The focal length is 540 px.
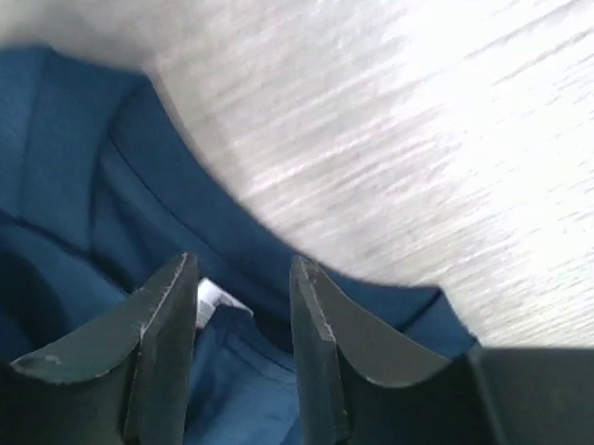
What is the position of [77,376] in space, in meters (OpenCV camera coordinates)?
(-0.028, 0.019, 0.066)

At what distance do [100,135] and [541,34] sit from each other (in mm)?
148

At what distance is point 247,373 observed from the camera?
0.691ft

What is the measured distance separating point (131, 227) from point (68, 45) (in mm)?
65

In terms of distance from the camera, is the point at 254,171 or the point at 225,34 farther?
the point at 254,171

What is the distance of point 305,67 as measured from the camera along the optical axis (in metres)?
0.174

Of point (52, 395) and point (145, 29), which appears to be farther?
point (145, 29)

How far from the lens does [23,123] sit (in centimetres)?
16.4

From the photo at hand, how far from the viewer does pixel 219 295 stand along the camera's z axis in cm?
20.2

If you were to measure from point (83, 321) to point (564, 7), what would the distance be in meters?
0.198

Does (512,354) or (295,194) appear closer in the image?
(512,354)

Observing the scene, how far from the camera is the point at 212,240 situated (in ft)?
0.636

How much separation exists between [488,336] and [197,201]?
133mm

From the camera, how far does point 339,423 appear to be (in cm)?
7.4

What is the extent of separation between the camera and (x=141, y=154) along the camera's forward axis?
0.584 feet

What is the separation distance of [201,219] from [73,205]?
45 millimetres

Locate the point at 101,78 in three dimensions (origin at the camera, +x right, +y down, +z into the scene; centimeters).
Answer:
(-6.2, -4.6, 16.4)

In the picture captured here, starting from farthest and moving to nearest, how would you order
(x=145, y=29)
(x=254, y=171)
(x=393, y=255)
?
(x=393, y=255)
(x=254, y=171)
(x=145, y=29)

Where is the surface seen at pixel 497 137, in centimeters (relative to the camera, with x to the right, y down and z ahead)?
(7.0, -3.0, 19.1)

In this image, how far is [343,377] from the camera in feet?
0.247

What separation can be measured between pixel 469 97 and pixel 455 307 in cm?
8.5

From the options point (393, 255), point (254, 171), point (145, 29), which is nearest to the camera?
point (145, 29)

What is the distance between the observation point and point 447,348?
224 millimetres
